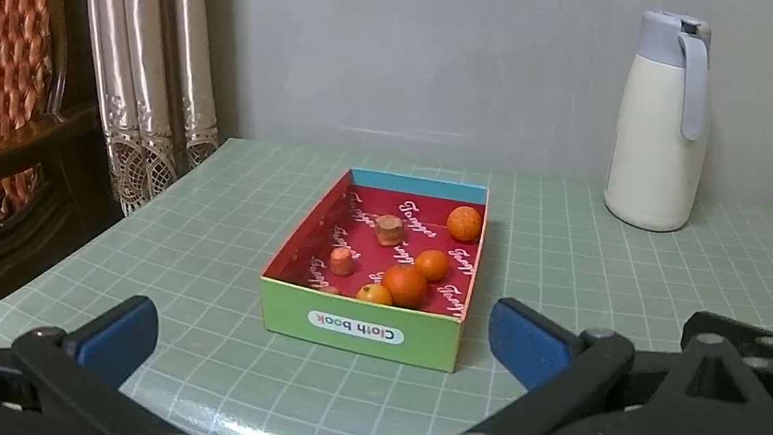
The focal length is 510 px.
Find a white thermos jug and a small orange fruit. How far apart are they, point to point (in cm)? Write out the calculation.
White thermos jug: at (656, 159), depth ≈ 51.5 cm
Small orange fruit: at (405, 283), depth ≈ 43.7 cm
Difference across the image ≈ 34.0 cm
Depth difference = 51.5 − 43.7 = 7.8 cm
Distance = √(difference across the image² + depth difference²) = √(34.0² + 7.8²) = 34.9 cm
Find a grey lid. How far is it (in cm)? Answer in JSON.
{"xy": [660, 29], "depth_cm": 48.0}
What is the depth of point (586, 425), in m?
0.06
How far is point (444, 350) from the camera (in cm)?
36.8
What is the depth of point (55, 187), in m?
0.85
